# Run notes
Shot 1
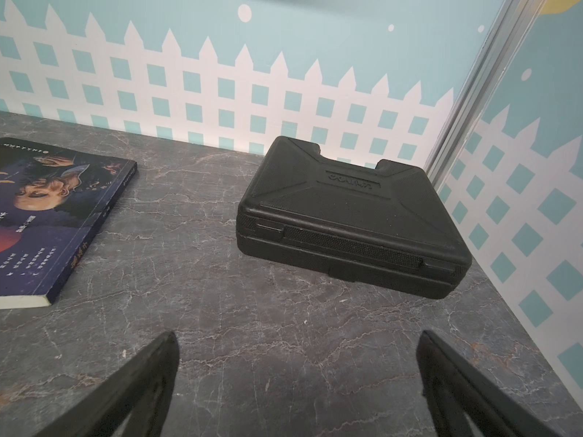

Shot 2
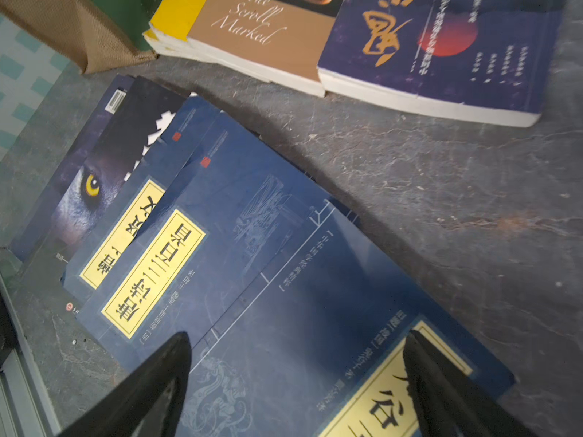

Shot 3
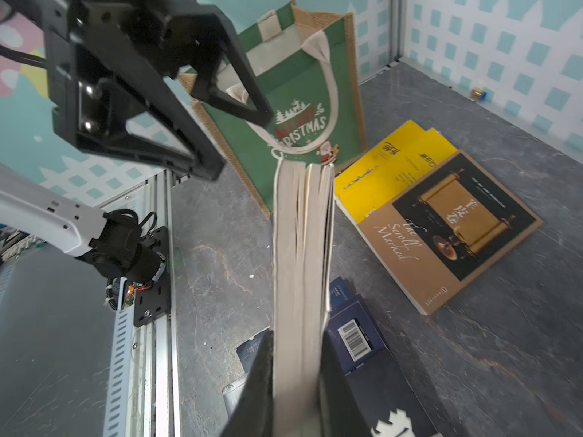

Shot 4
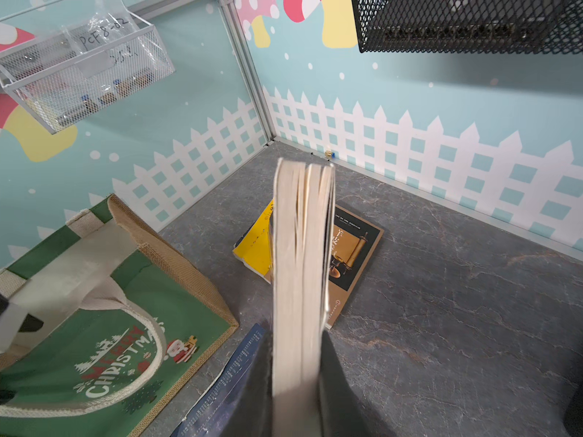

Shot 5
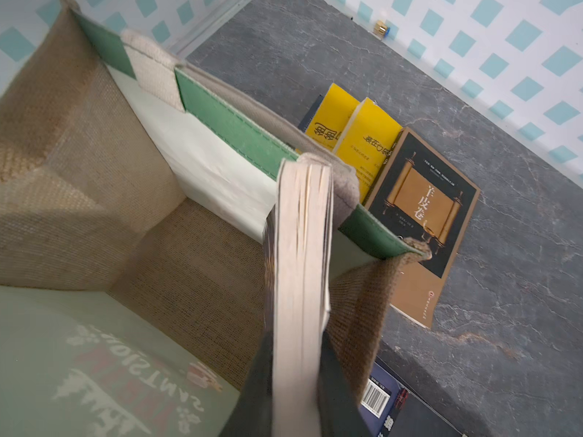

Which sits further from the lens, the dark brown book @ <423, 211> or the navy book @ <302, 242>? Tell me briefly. The dark brown book is further away.
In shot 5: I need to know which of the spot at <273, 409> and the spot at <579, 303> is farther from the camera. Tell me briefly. The spot at <579, 303> is farther.
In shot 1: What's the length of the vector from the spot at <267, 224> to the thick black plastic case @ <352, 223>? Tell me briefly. Around 0.083 meters.
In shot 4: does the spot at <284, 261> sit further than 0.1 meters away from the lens no
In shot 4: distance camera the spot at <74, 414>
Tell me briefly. 0.313 meters from the camera.
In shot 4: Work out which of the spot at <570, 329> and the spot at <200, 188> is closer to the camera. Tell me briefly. That would be the spot at <570, 329>.
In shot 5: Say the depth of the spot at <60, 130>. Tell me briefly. Close to 0.147 meters.
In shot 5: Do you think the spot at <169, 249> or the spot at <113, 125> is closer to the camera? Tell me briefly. The spot at <113, 125>, it seems.
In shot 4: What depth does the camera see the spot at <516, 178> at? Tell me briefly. Estimated at 0.416 meters.
